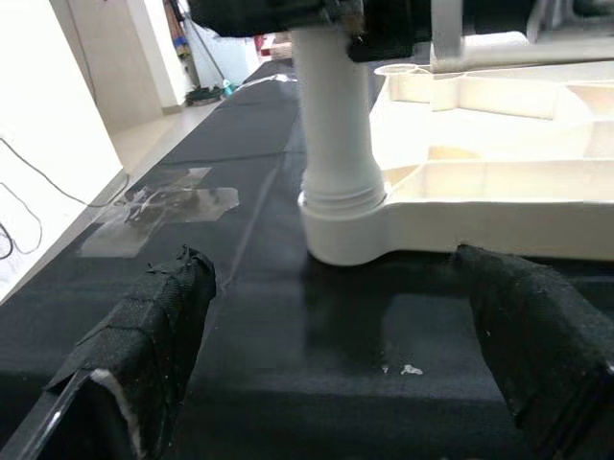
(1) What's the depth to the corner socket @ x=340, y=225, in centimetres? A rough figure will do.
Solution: 24 cm
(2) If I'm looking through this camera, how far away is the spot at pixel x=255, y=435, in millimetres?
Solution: 188 mm
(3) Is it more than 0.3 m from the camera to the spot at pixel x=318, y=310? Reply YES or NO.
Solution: NO
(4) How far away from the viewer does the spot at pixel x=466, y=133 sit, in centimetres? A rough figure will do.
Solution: 37 cm
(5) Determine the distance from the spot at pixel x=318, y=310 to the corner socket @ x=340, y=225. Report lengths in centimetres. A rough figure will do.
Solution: 5 cm
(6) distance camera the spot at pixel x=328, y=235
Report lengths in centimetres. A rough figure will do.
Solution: 25 cm
